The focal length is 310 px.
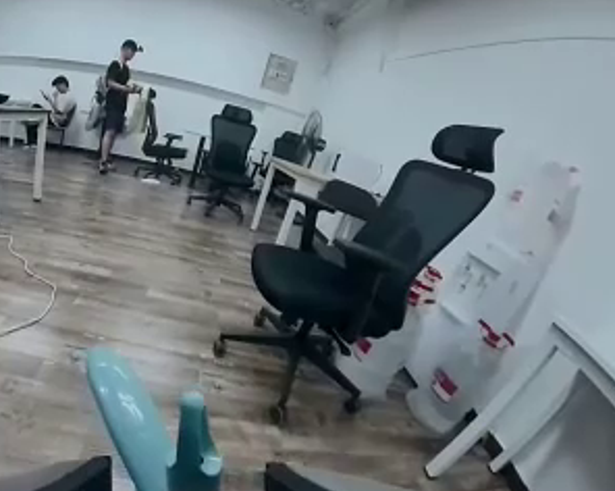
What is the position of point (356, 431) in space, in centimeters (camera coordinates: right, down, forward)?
(23.9, 72.2, 117.1)

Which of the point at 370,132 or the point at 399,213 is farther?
the point at 370,132

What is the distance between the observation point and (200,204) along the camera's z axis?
341.2 cm

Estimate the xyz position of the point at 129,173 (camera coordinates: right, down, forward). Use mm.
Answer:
(-2269, -1063, 3763)

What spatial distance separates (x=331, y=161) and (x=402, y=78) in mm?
1300

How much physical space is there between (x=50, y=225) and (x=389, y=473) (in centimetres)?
235.9

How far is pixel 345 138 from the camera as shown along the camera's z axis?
12.653 ft

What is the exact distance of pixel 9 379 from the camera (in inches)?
23.86

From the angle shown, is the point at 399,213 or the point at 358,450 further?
the point at 399,213

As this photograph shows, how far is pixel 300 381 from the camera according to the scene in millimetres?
1307

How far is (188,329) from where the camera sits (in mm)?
1286

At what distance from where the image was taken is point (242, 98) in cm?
470.2

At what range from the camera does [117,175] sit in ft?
11.46

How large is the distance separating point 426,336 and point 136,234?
6.491 ft

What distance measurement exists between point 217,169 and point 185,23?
267.6 cm

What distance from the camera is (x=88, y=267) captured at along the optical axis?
4.561 feet

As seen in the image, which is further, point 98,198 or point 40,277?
point 98,198

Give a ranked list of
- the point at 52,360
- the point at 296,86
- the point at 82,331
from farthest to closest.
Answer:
the point at 296,86 → the point at 82,331 → the point at 52,360

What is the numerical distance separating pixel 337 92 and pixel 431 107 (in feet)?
6.58

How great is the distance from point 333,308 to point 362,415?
603mm

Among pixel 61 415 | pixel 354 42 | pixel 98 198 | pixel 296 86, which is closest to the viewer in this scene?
pixel 61 415

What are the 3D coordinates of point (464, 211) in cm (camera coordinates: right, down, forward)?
(52.4, -12.3, 110.0)

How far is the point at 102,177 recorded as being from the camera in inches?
124.14
